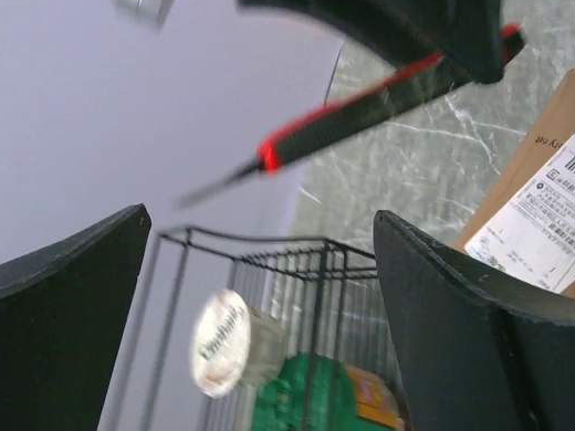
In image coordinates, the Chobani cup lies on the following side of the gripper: left.
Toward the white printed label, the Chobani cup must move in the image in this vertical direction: up.
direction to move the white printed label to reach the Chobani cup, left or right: left
